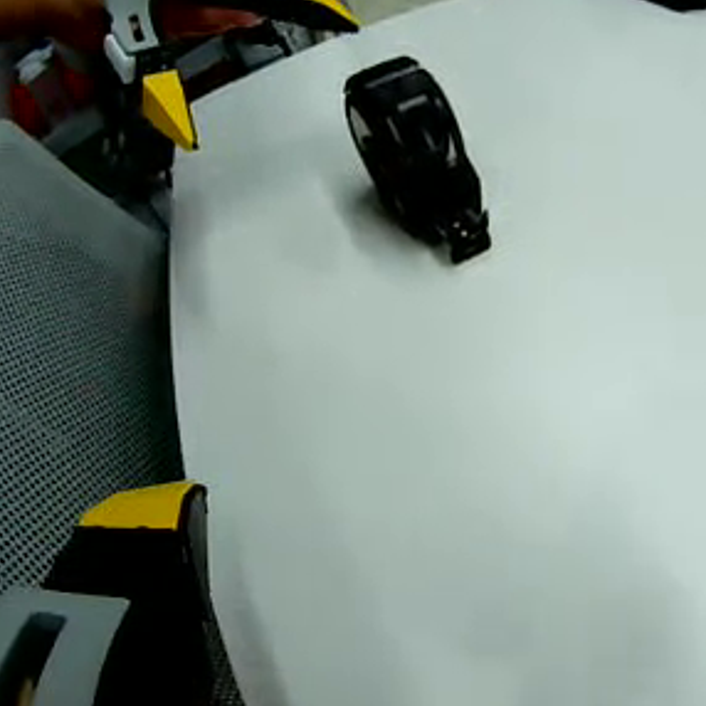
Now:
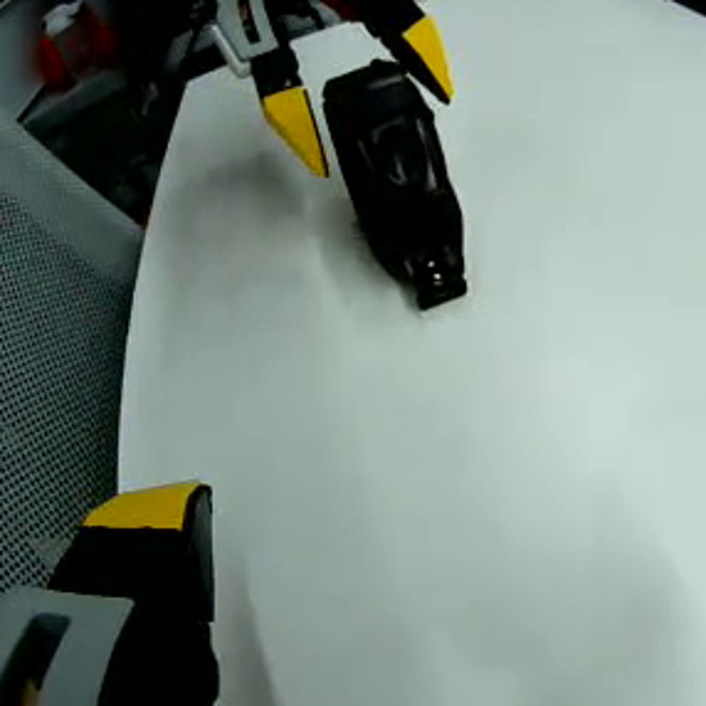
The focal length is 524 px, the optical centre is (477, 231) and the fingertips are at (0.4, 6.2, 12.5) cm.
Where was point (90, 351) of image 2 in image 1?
[127, 352]
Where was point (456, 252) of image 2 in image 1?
[478, 212]
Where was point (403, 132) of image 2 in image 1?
[426, 109]
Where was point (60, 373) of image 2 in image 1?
[99, 375]
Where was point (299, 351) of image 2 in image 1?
[328, 331]
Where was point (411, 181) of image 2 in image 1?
[438, 150]
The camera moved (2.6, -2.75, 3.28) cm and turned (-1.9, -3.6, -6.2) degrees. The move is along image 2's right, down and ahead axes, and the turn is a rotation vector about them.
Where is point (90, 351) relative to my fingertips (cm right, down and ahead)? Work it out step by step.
Same point in image 1: (127, 352)
Lens distortion: too large to triangulate
Depth by eye ≈ 23.7 cm
Right of the camera ≈ -22.4 cm
Down from the camera ≈ 6.9 cm
Offset = (right, down, depth) - fingertips = (-22.4, 6.9, 23.7) - (0.4, 6.2, 12.5) = (-22.8, 0.7, 11.2) cm
Between the fingers? no
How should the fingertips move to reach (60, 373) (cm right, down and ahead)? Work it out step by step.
Same point in image 1: (99, 375)
Lens distortion: too large to triangulate
Depth by eye ≈ 20.9 cm
Right of the camera ≈ -22.5 cm
Down from the camera ≈ 7.7 cm
Offset = (right, down, depth) - fingertips = (-22.5, 7.7, 20.9) - (0.4, 6.2, 12.5) = (-22.9, 1.5, 8.4) cm
Between the fingers? no
